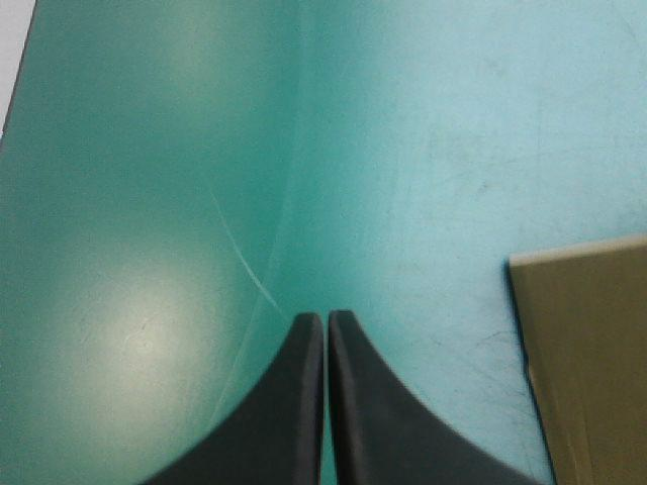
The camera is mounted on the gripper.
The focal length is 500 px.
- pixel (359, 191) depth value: 32.2 centimeters
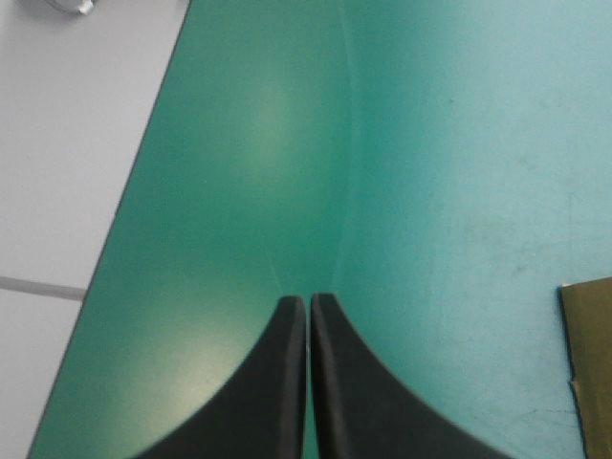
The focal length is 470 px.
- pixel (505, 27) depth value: 39.8 centimeters
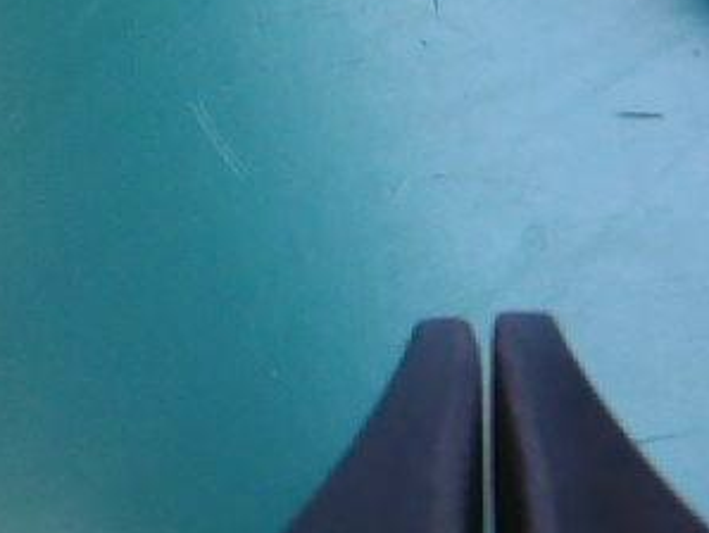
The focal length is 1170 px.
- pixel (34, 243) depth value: 24.0 centimeters
